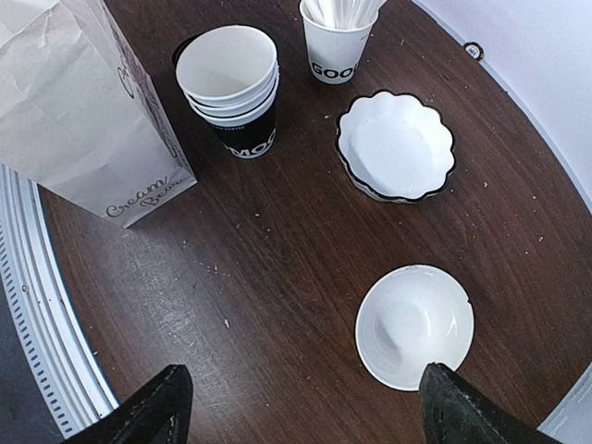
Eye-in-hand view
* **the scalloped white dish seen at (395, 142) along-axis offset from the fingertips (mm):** 308
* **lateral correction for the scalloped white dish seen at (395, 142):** right
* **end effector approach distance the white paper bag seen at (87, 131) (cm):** 13.5
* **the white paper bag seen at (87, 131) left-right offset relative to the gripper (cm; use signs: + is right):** -15.9
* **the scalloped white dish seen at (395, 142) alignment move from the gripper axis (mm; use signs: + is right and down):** (113, -27)
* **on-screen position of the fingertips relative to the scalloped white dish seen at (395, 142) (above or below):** below
